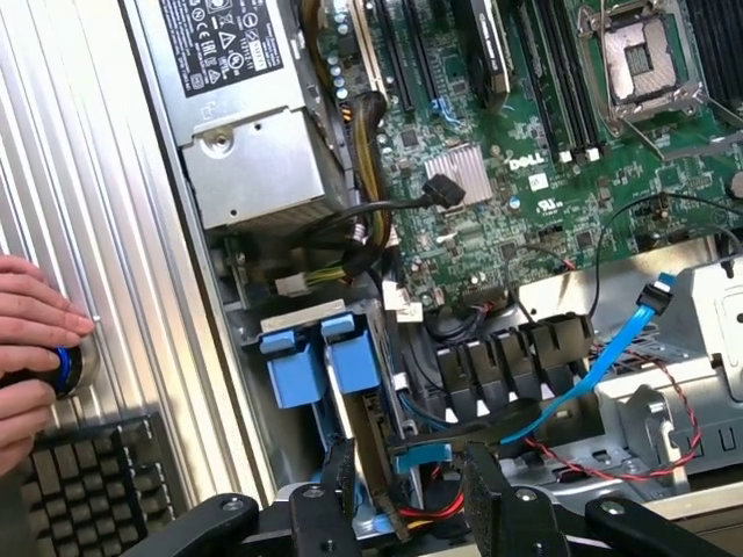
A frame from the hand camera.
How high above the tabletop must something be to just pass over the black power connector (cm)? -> Measured up from the tabletop, the highest point of the black power connector is at 9.2 cm.
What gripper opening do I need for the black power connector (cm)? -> A gripper closing on the black power connector needs an opening of about 2.4 cm.
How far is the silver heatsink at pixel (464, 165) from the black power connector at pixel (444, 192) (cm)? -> The 3D distance between the silver heatsink at pixel (464, 165) and the black power connector at pixel (444, 192) comes to 7.3 cm.
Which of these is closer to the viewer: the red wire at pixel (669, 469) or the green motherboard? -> For the red wire at pixel (669, 469) versus the green motherboard, closer to the camera is the red wire.
